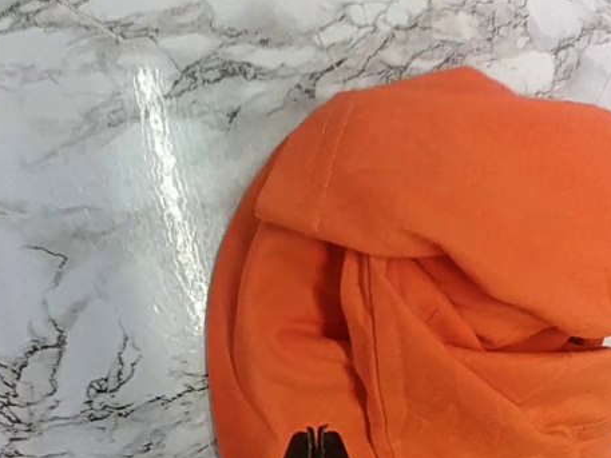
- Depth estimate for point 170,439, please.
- Roughly 15.1 centimetres.
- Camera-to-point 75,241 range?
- Roughly 14.6 centimetres.
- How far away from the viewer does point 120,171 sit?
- Roughly 15.4 centimetres.
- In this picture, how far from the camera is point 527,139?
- Roughly 15.1 centimetres.
